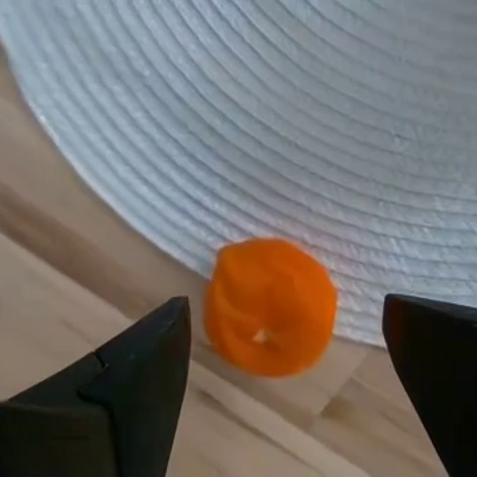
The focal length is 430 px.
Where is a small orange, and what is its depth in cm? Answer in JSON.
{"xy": [269, 308], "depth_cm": 12.4}
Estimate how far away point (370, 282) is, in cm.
15.0
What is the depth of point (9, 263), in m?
0.162
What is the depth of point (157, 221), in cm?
15.3
